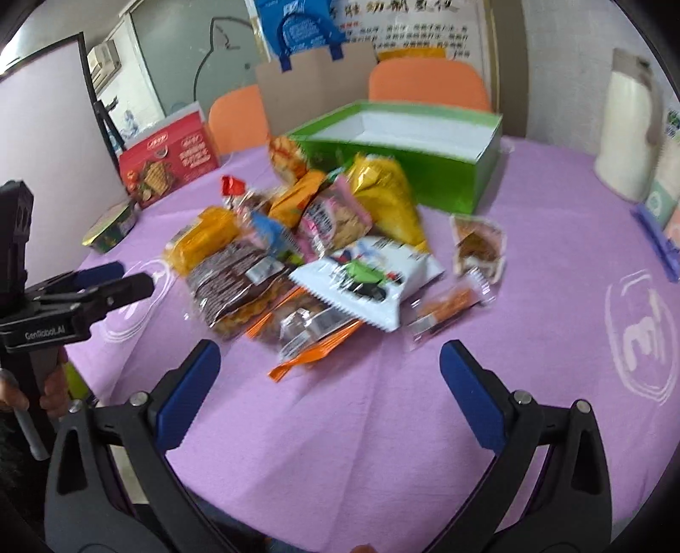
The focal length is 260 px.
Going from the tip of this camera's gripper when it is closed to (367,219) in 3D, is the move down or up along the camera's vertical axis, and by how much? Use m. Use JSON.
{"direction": "up", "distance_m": 0.077}

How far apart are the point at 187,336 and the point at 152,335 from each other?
5.5 centimetres

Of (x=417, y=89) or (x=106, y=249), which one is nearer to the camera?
(x=106, y=249)

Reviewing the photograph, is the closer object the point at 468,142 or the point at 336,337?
the point at 336,337

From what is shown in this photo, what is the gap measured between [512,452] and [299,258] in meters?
0.225

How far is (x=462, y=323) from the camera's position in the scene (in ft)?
0.571

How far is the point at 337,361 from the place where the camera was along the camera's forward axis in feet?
0.585

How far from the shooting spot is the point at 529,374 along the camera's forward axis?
131mm

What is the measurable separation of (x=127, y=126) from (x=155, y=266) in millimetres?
1960

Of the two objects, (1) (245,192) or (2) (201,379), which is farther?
(1) (245,192)

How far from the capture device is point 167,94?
1.094m

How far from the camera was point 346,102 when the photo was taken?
2.399ft

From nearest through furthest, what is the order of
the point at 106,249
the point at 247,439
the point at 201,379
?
1. the point at 201,379
2. the point at 247,439
3. the point at 106,249

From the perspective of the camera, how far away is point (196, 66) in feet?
3.097

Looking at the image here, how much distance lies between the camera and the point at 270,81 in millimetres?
720

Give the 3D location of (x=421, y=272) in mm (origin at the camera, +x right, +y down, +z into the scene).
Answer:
(71, 3, 191)

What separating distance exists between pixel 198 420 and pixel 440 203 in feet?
1.006

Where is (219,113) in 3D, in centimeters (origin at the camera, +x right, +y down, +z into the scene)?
(-46.1, -65.6, 90.3)

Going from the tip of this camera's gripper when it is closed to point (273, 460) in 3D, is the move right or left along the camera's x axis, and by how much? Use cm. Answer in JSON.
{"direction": "left", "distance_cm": 3.7}

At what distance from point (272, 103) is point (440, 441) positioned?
983mm

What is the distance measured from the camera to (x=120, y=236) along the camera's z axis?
0.412m

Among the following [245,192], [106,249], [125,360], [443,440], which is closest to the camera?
[443,440]

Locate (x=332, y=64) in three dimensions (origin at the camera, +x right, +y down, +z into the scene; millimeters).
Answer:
(13, -647, 649)

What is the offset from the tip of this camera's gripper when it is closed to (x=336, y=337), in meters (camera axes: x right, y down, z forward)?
(0.005, 0.010, 0.041)

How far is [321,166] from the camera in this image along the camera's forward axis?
34.1 cm

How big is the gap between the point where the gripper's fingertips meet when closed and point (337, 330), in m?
0.045
